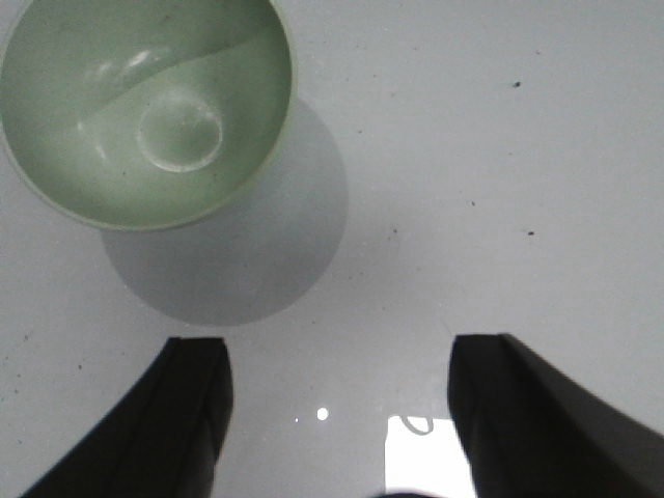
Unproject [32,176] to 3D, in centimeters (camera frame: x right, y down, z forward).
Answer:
(-13.2, -2.7, 23.0)

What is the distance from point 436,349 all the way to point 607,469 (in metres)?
0.197

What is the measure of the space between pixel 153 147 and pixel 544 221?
8.45 inches

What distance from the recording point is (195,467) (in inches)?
3.31

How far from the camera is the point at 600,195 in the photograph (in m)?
0.271

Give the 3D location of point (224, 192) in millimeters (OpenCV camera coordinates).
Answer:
(-56, -24, 276)

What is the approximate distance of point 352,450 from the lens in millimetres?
260

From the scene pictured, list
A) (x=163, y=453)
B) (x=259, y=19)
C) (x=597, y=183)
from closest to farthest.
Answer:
(x=163, y=453)
(x=259, y=19)
(x=597, y=183)

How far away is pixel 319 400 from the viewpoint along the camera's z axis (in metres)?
0.263

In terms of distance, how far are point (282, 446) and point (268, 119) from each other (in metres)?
0.168

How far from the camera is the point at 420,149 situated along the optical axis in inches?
10.94

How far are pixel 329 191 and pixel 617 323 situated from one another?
0.162m

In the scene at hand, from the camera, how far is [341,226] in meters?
0.274

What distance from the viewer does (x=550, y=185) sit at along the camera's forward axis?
0.894 ft

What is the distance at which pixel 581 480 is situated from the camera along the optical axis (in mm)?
73

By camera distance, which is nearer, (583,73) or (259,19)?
(259,19)

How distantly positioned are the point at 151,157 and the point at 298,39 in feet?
0.344

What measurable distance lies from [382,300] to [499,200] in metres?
0.082

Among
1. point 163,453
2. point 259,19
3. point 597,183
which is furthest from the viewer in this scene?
point 597,183

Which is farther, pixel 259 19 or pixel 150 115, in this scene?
pixel 150 115

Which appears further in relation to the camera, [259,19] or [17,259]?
[17,259]

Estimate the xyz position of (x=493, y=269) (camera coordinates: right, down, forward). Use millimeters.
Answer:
(86, 17, 268)

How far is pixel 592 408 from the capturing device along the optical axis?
81mm
